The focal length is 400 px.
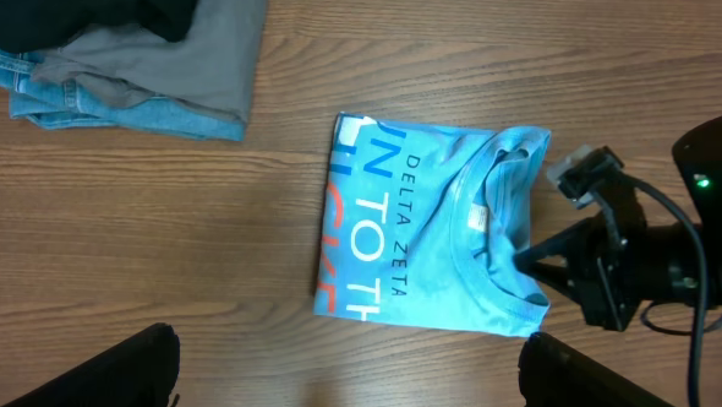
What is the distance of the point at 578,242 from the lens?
31.9 cm

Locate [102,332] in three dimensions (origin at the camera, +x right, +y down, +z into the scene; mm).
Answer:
(-274, 137, 411)

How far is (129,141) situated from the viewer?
410 mm

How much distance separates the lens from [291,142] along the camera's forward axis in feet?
1.390

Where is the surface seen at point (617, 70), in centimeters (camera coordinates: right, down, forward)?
(29.0, -15.0, 45.2)

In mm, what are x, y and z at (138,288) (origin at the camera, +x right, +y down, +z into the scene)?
(-235, 90, 413)

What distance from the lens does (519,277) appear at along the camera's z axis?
0.401m

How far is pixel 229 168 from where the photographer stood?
16.48 inches

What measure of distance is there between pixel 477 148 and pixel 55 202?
0.439 metres

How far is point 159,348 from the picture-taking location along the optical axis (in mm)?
86

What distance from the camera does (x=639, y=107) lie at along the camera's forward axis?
1.492 ft

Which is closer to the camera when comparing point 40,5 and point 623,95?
point 40,5

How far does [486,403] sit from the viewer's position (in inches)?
17.57

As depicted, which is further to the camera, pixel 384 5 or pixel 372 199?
pixel 384 5

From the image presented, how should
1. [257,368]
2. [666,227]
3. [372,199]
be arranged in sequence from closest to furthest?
[666,227]
[372,199]
[257,368]

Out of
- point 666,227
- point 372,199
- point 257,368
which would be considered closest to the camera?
point 666,227

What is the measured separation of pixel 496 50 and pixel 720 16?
266 mm

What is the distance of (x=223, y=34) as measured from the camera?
0.355 m

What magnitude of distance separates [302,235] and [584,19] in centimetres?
39.6

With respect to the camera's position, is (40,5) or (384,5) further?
(384,5)

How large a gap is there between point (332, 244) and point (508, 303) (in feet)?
0.609

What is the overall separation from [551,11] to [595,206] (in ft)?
0.733

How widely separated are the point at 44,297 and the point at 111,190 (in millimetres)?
132
